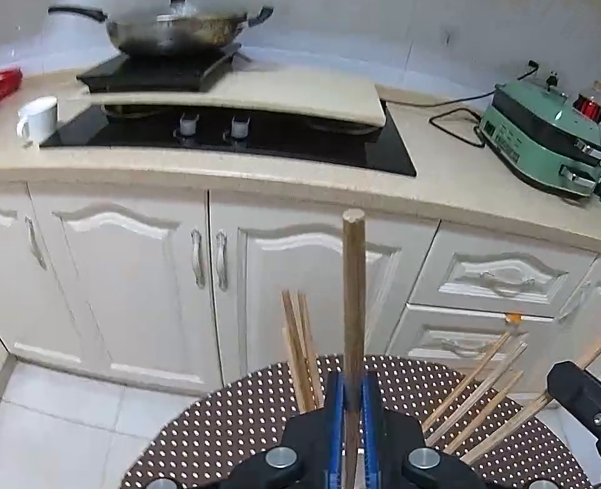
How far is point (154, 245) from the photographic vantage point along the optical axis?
70.4 centimetres

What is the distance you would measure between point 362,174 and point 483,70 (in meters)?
0.66

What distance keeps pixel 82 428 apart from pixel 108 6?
1.24m

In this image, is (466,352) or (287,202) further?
(466,352)

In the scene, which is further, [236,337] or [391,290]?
[236,337]

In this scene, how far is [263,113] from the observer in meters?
0.77

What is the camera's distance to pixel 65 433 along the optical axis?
0.91m

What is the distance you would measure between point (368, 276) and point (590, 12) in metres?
1.06

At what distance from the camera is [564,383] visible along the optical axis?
13.5cm

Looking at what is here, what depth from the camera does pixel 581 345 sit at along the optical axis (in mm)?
847

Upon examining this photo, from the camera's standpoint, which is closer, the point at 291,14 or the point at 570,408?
the point at 570,408

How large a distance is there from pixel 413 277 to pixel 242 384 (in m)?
0.44

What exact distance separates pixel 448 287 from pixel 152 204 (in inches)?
23.22

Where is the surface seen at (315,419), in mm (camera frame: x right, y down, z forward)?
(3, 43, 88)

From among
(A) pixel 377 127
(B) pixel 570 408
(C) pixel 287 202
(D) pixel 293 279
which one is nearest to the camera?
(B) pixel 570 408

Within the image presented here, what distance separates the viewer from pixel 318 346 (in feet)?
2.79

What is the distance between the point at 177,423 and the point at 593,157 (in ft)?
2.89

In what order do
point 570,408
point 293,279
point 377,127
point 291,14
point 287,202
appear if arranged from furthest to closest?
point 291,14 → point 377,127 → point 293,279 → point 287,202 → point 570,408

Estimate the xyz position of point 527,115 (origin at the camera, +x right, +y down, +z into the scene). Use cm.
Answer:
(48.3, -29.9, 70.6)

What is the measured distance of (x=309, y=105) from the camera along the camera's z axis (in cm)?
66.2

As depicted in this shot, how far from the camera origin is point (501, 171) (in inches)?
30.22

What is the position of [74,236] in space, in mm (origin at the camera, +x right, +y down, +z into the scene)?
(-467, -28, 695)

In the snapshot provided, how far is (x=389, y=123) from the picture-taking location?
2.825 ft
